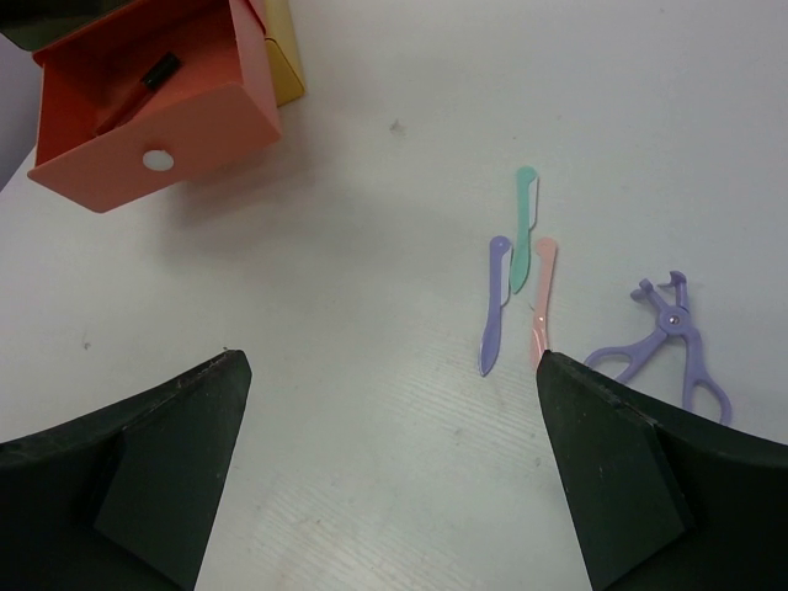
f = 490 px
Which half of the picture would contain the purple scissor-like curler at (674, 321), right or left, after a flip that keeps the left and right edges where they are?
Answer:
Right.
If the camera turned toward the purple scissor-like curler at (674, 321) and badly overshot, from which edge of the view would the purple scissor-like curler at (674, 321) leave, left or right?
Answer:
Left.
